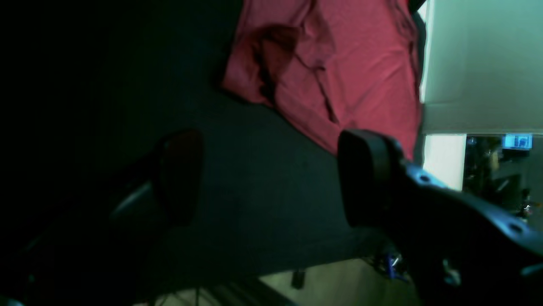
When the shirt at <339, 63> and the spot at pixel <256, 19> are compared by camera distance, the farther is the shirt at <339, 63>.
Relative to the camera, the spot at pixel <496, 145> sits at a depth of 163.0 cm.
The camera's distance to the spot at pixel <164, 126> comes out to 19.9 cm.
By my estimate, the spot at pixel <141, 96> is 18.5 cm from the camera.
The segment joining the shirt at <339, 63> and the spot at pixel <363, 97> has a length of 10.6 cm.
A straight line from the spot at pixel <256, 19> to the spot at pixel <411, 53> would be 55.5 cm long.
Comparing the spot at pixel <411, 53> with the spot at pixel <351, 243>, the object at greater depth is the spot at pixel <411, 53>.
